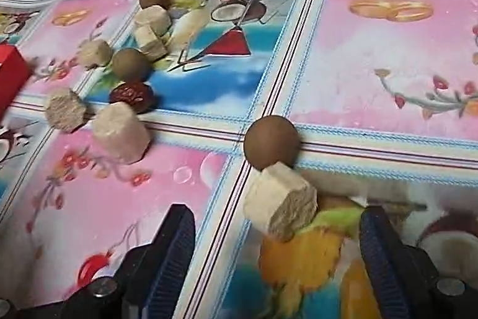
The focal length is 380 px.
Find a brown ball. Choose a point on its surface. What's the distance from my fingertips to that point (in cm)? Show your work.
Where the fingertips would meet: pixel (280, 218), depth ≈ 12.9 cm
Brown ball: pixel (273, 139), depth ≈ 15.9 cm
Forward = object depth - fingertip depth = 15.9 - 12.9 = 3.0 cm
Right of the fingertips ≈ -0.3 cm
Down from the fingertips ≈ -2.5 cm
Straight-line distance = √(forward² + right² + down²) = √(3.0² + (-0.3)² + (-2.5)²) = 3.9 cm
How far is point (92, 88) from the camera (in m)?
0.239
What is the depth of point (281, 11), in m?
0.247
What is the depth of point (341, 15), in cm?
23.3
